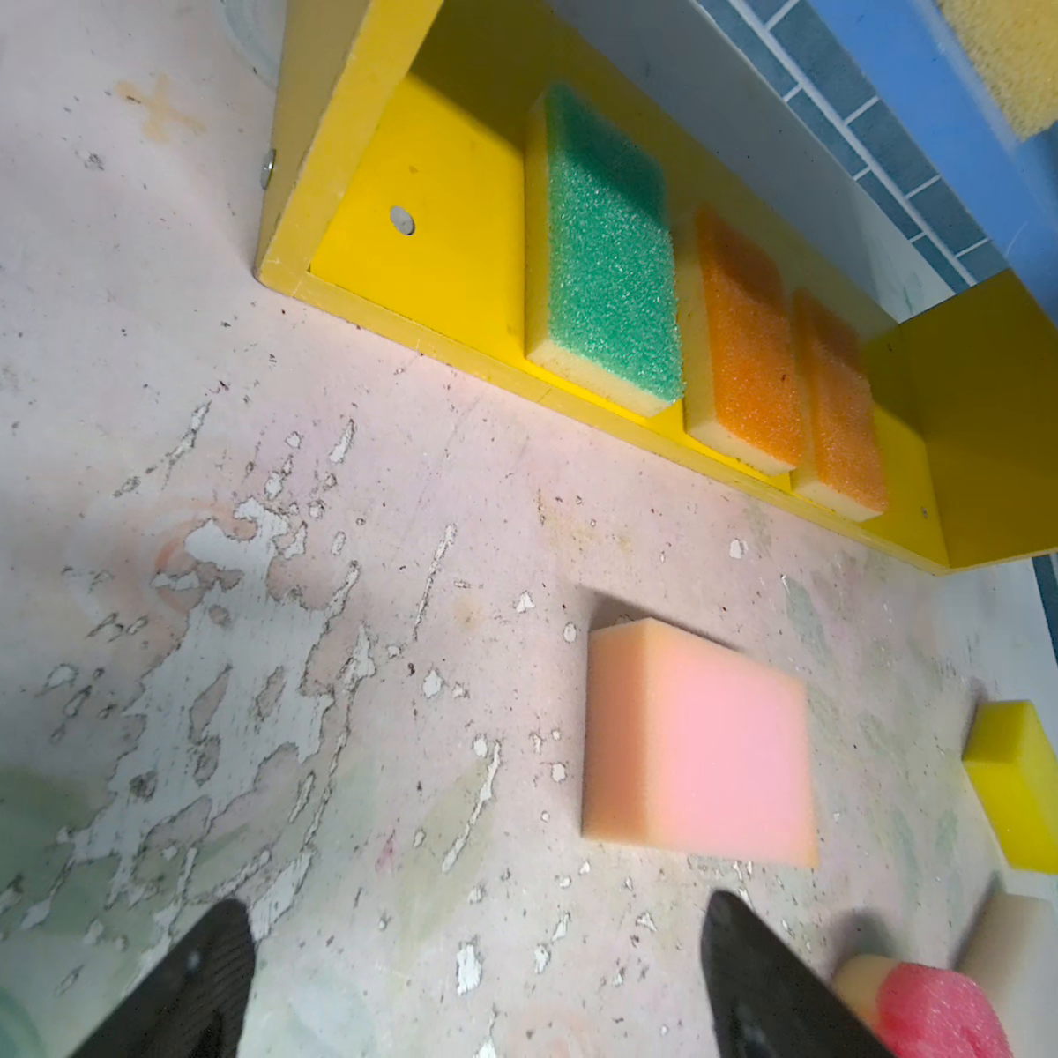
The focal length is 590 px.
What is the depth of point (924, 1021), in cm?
24.4
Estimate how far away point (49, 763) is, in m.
0.133
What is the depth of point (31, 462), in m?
0.143
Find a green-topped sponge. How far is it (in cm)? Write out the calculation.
Pixel: (605, 265)
Endpoints: (597, 108), (604, 397)
Span in pixels = √((604 − 597)² + (397 − 108)²) = 289 px
True span ≈ 12.1 cm
Distance = focal length × true span / span in pixels = 590 × 12.1 / 289 = 24.7 cm
